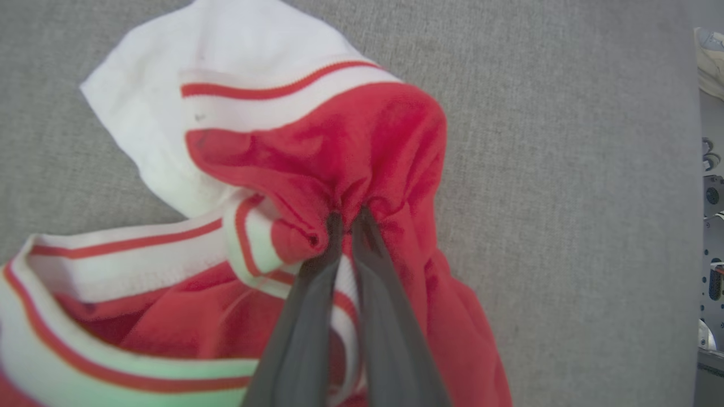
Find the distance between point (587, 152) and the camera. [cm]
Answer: 11.2
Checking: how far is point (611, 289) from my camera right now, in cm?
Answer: 11.0
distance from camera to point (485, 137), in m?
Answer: 0.107
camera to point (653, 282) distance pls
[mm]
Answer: 114
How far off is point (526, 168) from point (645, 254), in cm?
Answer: 7.0
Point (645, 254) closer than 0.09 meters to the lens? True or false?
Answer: False
